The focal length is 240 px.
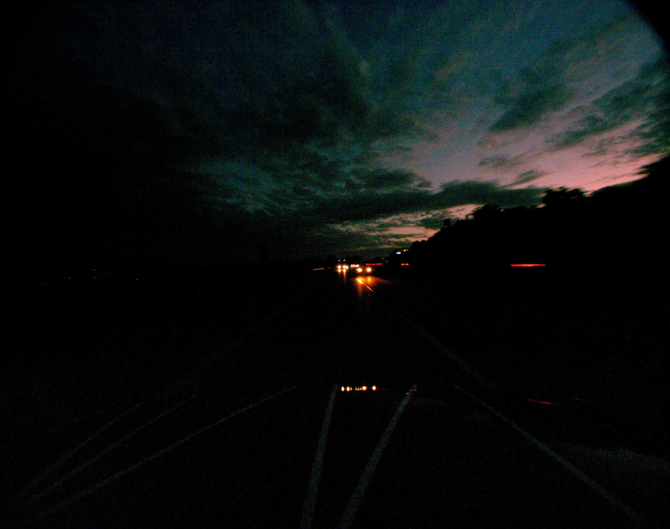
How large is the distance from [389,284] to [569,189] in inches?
1774

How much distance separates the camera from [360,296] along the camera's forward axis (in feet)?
39.1

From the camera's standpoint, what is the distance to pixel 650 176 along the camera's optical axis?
26.2m

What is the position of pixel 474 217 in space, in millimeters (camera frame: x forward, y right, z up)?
(61338, 35911, 12874)

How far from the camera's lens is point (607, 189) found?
132 ft

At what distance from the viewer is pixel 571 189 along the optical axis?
127 feet

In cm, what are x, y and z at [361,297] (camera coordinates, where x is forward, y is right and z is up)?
(1153, 121, -150)

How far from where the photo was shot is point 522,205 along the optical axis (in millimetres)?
53250

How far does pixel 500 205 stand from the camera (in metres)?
59.3

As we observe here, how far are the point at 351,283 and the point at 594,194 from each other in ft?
170

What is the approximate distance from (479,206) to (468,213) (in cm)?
329

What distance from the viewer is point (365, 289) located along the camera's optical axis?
15.1 meters

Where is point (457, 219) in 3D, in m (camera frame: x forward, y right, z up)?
(77.62, 40.10, 15.54)

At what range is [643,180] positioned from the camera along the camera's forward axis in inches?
1084

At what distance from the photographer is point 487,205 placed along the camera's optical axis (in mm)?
61974
